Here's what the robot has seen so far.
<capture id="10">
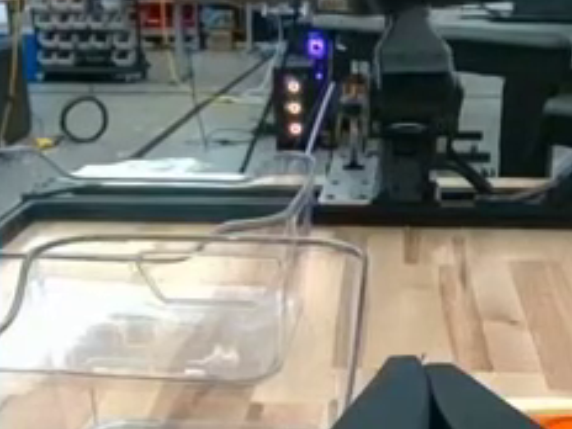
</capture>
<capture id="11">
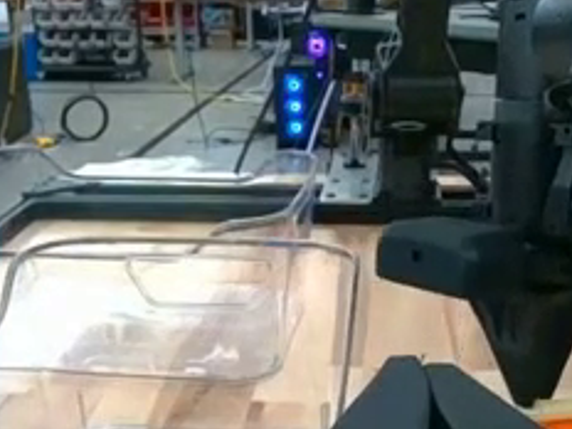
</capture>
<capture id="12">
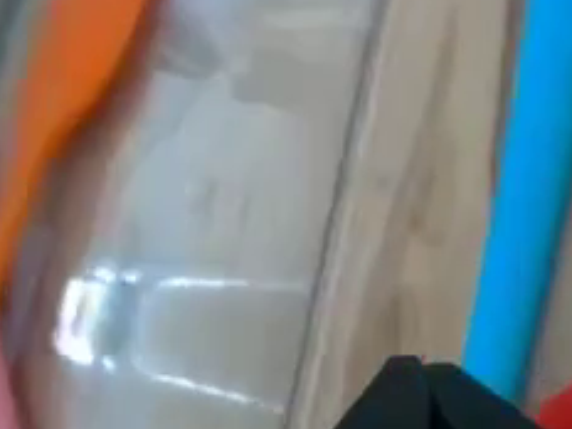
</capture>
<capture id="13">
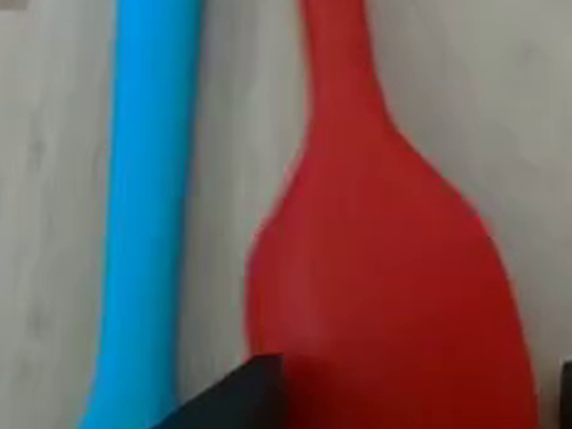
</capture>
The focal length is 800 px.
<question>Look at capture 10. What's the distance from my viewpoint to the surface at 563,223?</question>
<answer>About 711 mm.</answer>
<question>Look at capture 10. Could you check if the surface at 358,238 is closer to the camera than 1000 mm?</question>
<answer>yes</answer>
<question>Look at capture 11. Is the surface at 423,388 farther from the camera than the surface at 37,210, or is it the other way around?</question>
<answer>The surface at 37,210 sits farther back.</answer>
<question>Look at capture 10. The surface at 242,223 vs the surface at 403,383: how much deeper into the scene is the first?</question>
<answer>579 mm, approximately.</answer>
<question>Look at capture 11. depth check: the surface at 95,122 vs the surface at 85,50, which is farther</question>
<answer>the surface at 85,50</answer>
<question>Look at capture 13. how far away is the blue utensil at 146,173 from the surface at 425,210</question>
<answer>approx 34 mm</answer>
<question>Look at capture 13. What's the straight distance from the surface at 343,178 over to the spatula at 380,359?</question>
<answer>My estimate is 22 mm.</answer>
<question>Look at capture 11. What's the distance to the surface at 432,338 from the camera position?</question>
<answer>Approximately 527 mm.</answer>
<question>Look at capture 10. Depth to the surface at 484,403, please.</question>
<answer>The camera is 88 mm from the surface at 484,403.</answer>
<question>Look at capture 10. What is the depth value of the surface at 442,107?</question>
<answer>The depth is 724 mm.</answer>
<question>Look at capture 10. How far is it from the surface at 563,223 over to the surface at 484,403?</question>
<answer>approx 664 mm</answer>
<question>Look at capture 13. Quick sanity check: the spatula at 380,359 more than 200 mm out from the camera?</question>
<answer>no</answer>
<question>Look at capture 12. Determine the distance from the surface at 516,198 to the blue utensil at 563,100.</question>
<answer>19 mm or so.</answer>
